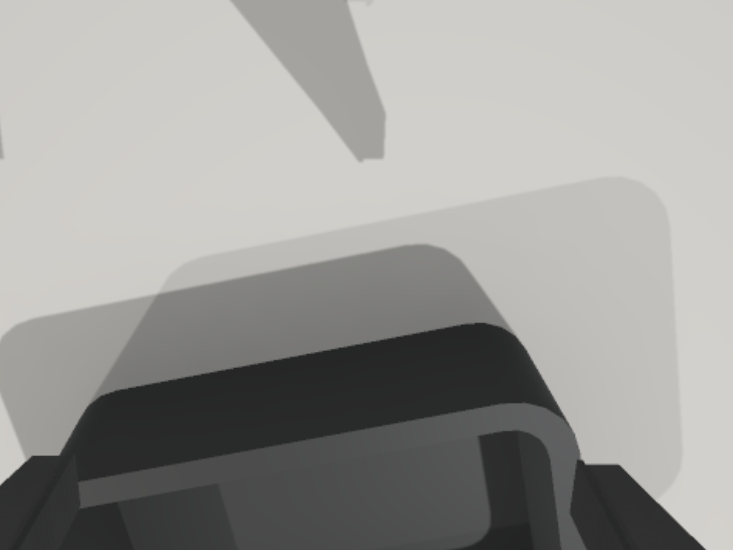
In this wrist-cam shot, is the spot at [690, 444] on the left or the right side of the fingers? right
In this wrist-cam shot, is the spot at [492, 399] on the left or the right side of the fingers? right
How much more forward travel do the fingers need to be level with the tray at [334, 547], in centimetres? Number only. 6.8
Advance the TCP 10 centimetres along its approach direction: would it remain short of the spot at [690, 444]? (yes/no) No
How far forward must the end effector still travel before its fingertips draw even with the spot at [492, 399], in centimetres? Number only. 3.5
